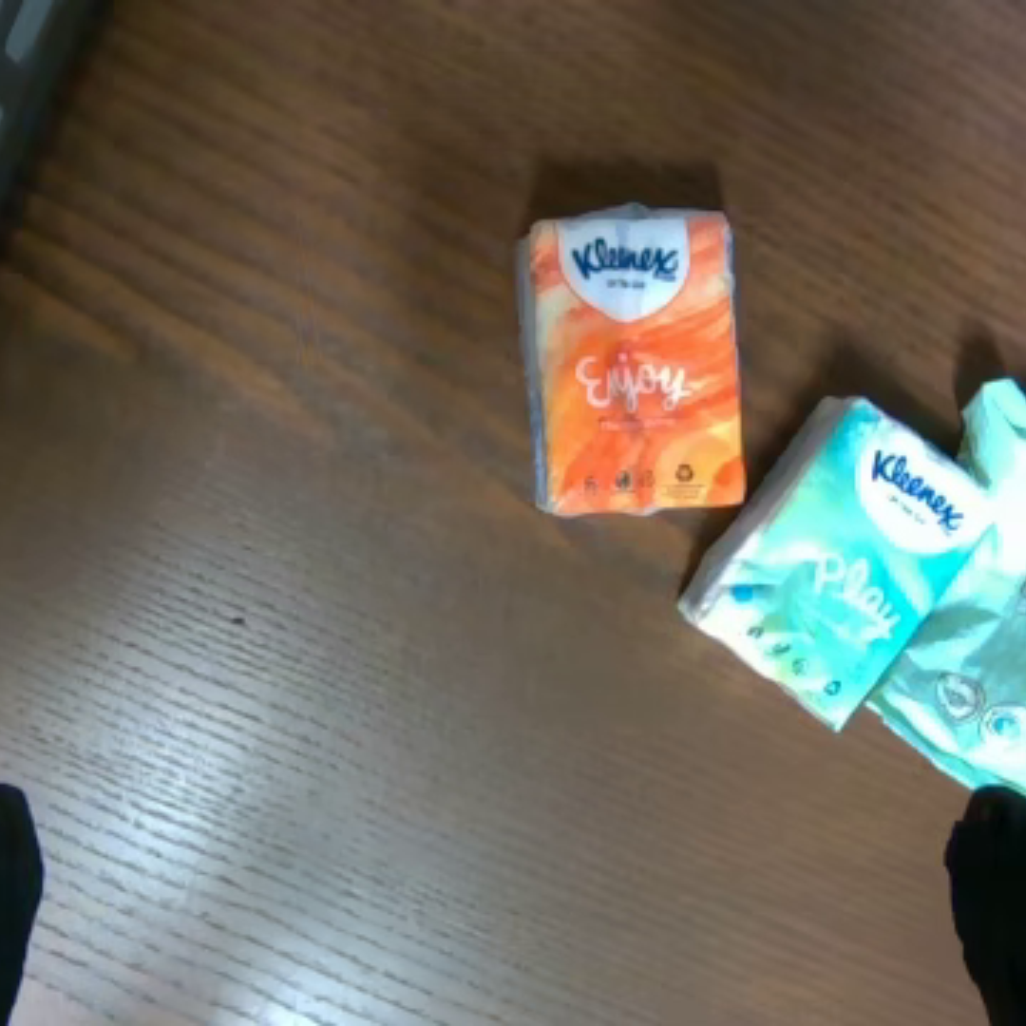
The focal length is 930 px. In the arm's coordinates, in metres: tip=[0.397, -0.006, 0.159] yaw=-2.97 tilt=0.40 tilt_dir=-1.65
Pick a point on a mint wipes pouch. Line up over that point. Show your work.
Mint wipes pouch: at (1013, 668)
Spot straight below the gripper: (417, 594)
Gap right in the image ≈ 0.159 m
Gap up in the image ≈ -0.015 m
Image right, in the arm's axes = (cos(yaw), sin(yaw)) = (cos(-2.97), sin(-2.97)) = (-0.985, -0.171)
Image up, in the arm's axes = (-sin(yaw), cos(yaw)) = (0.171, -0.985)
Move = gap right × image right + gap up × image up = 0.159 × (-0.985, -0.171) + (-0.015) × (0.171, -0.985) = (-0.159, -0.012) m
Goal = tip + move = (0.397, -0.006) + (-0.159, -0.012) = (0.238, -0.018) m
Distance to move = √((-0.159)² + (-0.012)²) = 0.159 m
Already lined up (within 0.02 m)? 0.159 ≥ 0.02, so no
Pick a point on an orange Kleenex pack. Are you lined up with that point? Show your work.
Orange Kleenex pack: at (622, 269)
Spot straight below the gripper: (417, 594)
Gap right in the image ≈ 0.048 m
Gap up in the image ≈ 0.086 m
Image right, in the arm's axes = (cos(yaw), sin(yaw)) = (cos(-2.97), sin(-2.97)) = (-0.985, -0.171)
Image up, in the arm's axes = (-sin(yaw), cos(yaw)) = (0.171, -0.985)
Move = gap right × image right + gap up × image up = 0.048 × (-0.985, -0.171) + 0.086 × (0.171, -0.985) = (-0.033, -0.093) m
Goal = tip + move = (0.397, -0.006) + (-0.033, -0.093) = (0.364, -0.099) m
Distance to move = √((-0.033)² + (-0.093)²) = 0.099 m
Lined up (within 0.02 m)? 0.099 ≥ 0.02, so no
